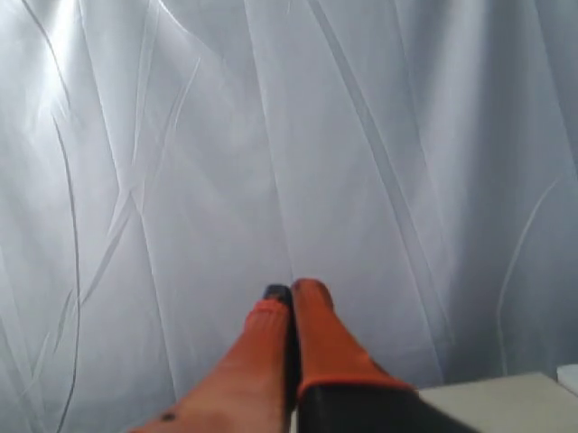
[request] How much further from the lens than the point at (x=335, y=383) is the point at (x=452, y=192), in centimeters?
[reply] 69.6
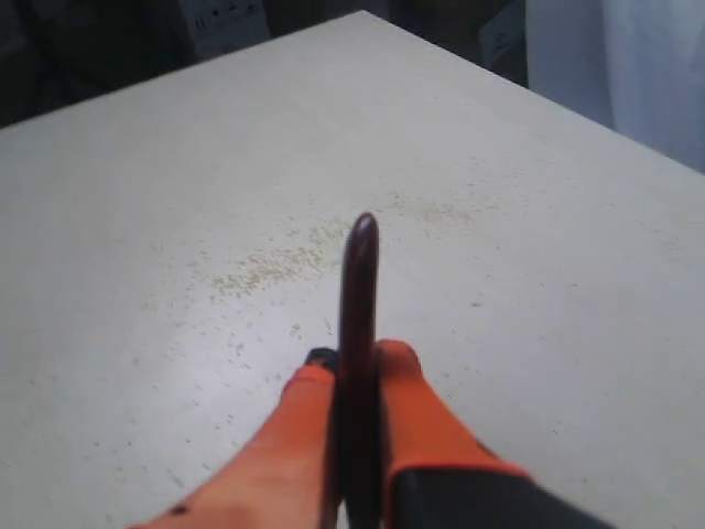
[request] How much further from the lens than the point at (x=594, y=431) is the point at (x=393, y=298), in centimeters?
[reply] 7.9
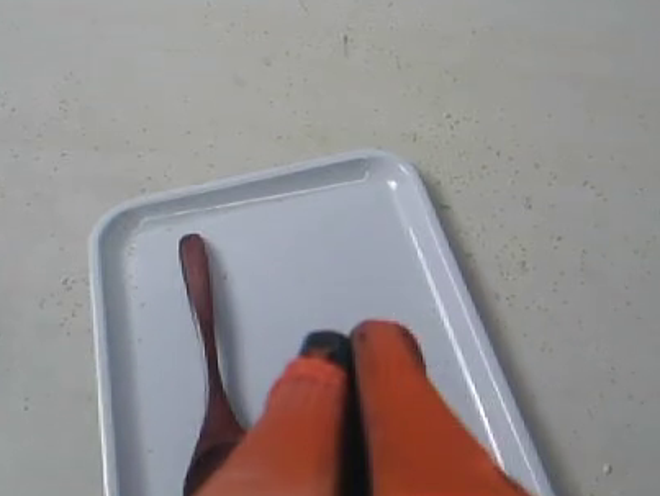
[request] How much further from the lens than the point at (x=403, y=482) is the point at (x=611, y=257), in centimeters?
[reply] 37.9
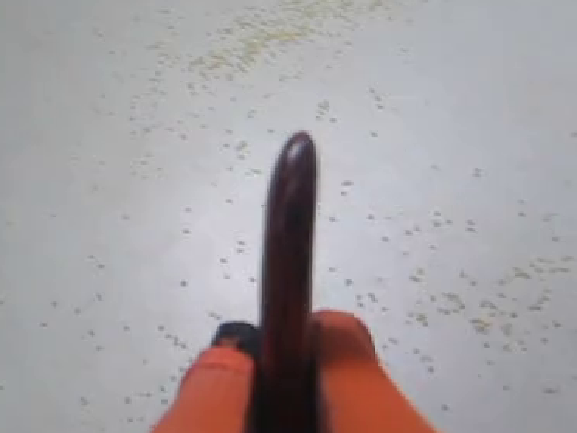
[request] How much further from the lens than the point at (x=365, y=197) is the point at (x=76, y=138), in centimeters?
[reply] 6.8
